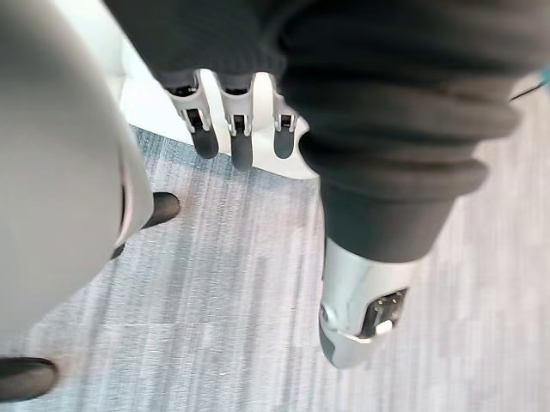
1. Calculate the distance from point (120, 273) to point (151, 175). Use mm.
Around 207 mm, point to point.
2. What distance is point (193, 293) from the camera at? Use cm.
I'd estimate 57.4 cm.
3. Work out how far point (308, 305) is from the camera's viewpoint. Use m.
Approximately 0.715 m.
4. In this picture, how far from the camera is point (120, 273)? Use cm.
Approximately 51.0 cm.
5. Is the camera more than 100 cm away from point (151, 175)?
No
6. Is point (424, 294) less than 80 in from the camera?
Yes
